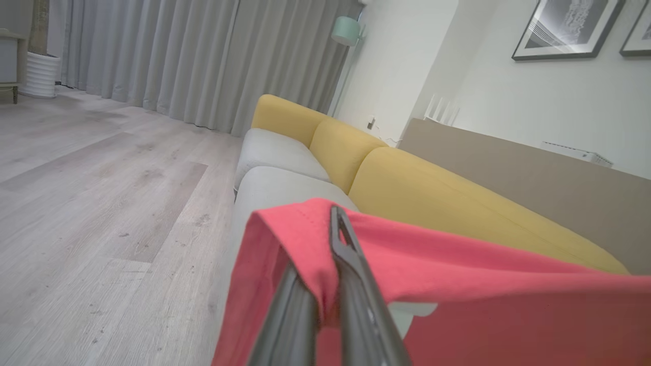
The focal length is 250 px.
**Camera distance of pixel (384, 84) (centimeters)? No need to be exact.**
approximately 215 cm

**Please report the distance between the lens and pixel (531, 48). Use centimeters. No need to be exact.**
approximately 130 cm

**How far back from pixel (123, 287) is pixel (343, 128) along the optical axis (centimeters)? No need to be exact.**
approximately 122 cm

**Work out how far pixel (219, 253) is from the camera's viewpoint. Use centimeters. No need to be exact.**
approximately 111 cm

